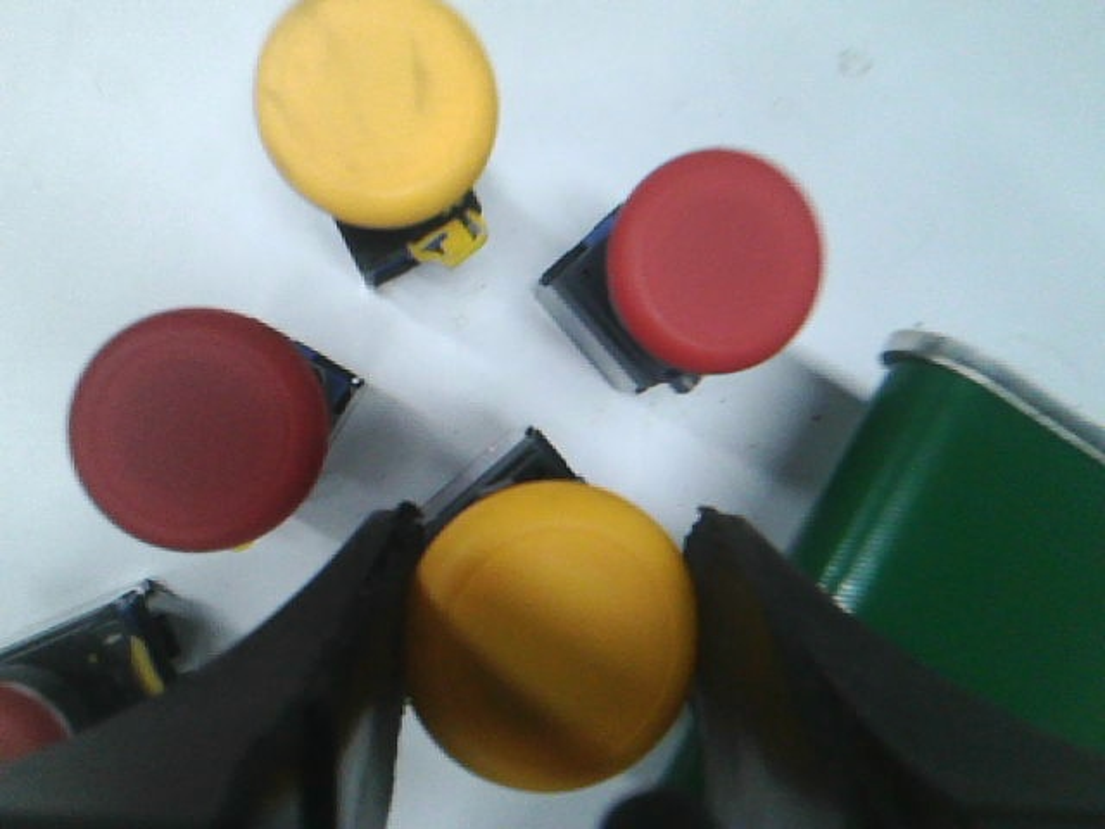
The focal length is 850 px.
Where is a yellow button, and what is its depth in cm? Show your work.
Location: (377, 102)
Endpoints: (258, 113), (496, 113)
Size in pixels = 496 − 258 = 238 px
Actual size ≈ 3.7 cm
Distance = focal length × actual size / size in pixels = 850 × 3.7 / 238 = 13.2 cm
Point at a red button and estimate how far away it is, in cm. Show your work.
Location: (715, 242)
Endpoints: (713, 151), (713, 372)
Size in pixels = 372 − 151 = 221 px
Actual size ≈ 3.8 cm
Distance = focal length × actual size / size in pixels = 850 × 3.8 / 221 = 14.6 cm
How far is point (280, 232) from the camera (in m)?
0.207
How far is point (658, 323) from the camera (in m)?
0.145
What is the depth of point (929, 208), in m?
0.236
